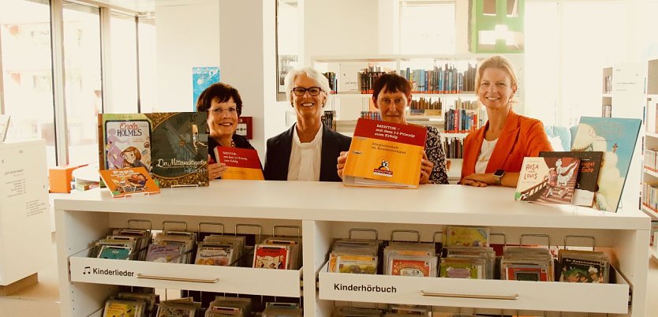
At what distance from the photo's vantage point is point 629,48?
34.9ft

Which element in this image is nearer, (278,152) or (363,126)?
(363,126)

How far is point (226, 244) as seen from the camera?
190cm

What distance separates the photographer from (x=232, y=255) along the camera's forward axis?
6.10ft

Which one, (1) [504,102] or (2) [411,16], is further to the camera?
(2) [411,16]

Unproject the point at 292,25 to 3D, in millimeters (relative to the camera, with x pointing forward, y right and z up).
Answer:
(6441, -406, 1470)

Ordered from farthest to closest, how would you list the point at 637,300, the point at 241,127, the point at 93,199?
the point at 241,127 → the point at 93,199 → the point at 637,300

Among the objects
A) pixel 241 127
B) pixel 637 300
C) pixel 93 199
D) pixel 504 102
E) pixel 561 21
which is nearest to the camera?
pixel 637 300

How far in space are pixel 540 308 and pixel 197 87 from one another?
362 inches

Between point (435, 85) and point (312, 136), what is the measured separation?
15.0ft

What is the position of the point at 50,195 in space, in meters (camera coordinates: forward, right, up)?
(8.12, -3.88, -0.52)

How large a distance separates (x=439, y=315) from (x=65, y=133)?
8.31 meters

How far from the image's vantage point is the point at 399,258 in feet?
5.52

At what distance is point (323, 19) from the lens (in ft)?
34.0

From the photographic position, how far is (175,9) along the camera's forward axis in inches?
402

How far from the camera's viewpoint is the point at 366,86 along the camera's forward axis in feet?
24.2

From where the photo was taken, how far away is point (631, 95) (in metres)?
8.15

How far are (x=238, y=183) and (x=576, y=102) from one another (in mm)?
10167

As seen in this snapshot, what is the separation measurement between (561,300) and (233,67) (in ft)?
14.1

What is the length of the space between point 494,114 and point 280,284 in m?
1.58

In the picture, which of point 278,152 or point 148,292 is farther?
point 278,152

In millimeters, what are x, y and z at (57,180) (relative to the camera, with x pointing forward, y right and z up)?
(8344, -3893, -322)

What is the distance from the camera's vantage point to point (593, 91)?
11.0m
